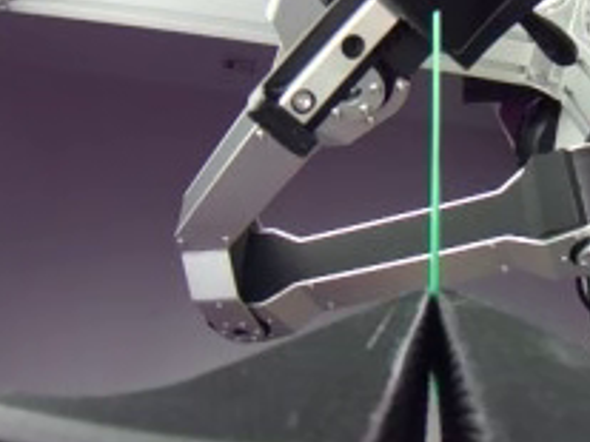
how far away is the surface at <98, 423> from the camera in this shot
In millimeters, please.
46 millimeters
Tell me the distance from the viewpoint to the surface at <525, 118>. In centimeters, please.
87.9 centimeters
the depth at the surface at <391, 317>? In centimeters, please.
9.4 centimeters
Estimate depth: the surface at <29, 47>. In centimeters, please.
261.3 centimeters
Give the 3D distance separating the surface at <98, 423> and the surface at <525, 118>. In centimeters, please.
91.6 centimeters
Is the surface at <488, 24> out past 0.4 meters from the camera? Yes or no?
no
